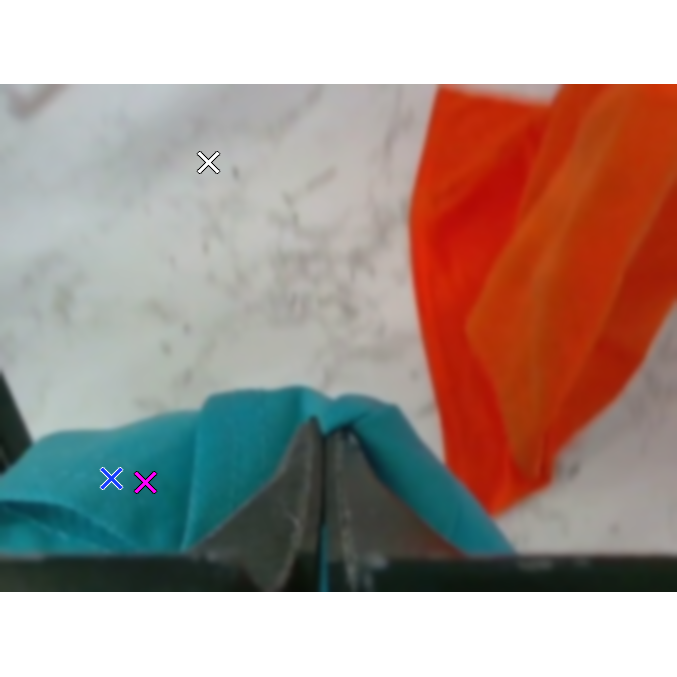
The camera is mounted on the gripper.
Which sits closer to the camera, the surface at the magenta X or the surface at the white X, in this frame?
surface at the magenta X

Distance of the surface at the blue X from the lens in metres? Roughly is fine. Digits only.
0.14

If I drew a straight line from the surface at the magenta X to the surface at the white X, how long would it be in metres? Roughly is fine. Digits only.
0.55

